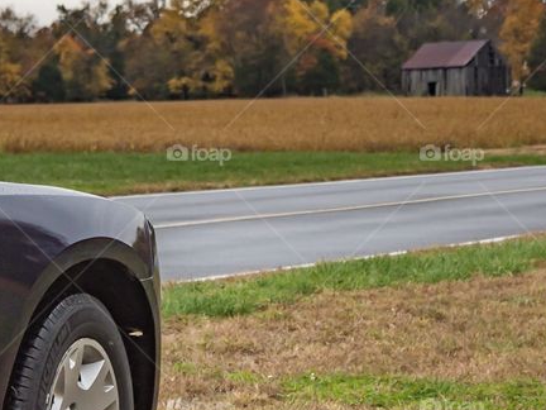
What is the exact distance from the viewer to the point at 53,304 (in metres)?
4.79

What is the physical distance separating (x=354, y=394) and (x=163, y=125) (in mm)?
42806

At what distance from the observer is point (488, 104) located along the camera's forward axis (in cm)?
7956

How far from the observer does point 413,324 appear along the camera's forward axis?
10.0 m

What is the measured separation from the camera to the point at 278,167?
31.1 metres

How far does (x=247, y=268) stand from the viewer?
1361cm

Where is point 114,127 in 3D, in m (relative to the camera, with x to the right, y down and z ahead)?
(-5.12, -2.51, 49.31)

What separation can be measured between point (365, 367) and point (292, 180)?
18582mm

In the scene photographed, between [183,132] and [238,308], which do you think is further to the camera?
[183,132]

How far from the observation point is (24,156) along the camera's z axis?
3701 cm

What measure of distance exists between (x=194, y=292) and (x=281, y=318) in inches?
46.0

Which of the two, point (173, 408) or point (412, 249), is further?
point (412, 249)

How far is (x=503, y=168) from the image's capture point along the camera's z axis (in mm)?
31262

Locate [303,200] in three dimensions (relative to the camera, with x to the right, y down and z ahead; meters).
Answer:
(0.45, -0.06, 22.24)

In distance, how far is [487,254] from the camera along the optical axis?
549 inches

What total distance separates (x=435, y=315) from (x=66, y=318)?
5945 mm

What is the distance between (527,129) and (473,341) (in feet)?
126

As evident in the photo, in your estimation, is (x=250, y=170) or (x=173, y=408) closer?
(x=173, y=408)

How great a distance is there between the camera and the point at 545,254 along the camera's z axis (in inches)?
550

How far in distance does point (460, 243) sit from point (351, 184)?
10.4m

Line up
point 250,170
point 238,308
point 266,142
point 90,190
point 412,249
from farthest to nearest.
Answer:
point 266,142, point 250,170, point 90,190, point 412,249, point 238,308

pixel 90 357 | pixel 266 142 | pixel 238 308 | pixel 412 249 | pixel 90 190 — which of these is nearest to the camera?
pixel 90 357

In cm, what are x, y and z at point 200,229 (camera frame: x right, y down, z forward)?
(-83, 28, 1759)
